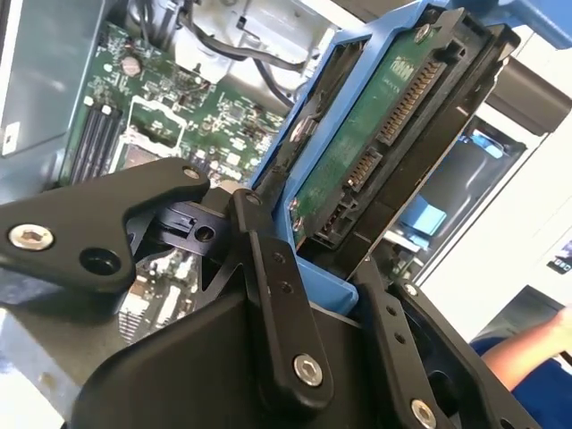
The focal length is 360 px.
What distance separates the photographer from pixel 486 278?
0.591 meters

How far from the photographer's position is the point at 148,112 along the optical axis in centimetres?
42.5

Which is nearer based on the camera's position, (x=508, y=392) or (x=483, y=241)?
(x=508, y=392)

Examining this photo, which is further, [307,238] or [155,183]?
[307,238]

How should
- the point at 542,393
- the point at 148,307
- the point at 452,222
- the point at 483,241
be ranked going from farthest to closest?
the point at 542,393 > the point at 483,241 > the point at 148,307 > the point at 452,222

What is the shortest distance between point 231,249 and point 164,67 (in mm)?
375

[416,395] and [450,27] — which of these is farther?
[450,27]

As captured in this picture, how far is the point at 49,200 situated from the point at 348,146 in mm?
86

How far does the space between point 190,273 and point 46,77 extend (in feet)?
1.011

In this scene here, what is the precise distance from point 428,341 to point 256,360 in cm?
6.2

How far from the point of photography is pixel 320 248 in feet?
0.391

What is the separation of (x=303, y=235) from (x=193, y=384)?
6.7cm

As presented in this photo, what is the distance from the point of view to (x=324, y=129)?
0.136 m

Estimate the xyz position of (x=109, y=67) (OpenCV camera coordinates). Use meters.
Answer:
(-0.202, -0.168, 0.404)

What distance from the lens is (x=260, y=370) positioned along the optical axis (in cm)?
6.6

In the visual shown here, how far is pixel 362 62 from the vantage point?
0.131 m

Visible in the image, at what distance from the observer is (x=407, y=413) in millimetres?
69

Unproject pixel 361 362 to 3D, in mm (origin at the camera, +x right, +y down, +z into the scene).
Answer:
(19, 37, 87)

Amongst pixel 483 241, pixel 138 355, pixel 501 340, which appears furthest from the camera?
pixel 501 340

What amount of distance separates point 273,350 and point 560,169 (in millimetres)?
590

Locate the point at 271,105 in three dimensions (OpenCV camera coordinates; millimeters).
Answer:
(-17, -133, 437)

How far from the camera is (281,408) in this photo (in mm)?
60

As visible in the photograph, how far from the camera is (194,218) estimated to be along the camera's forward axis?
0.354ft
